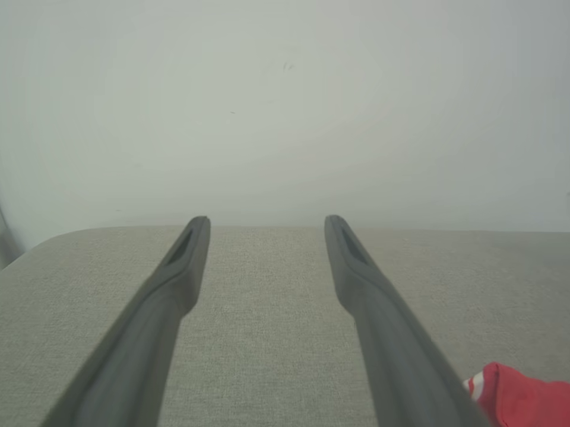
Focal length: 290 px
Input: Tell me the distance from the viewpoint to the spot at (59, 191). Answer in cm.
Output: 65.6cm
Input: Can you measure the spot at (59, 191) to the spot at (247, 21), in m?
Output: 0.567m
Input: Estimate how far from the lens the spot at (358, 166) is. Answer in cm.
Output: 65.6cm
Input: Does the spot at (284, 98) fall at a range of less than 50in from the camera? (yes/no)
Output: yes
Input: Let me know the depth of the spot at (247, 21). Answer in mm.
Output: 522mm
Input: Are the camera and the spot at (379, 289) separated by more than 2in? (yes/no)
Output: yes
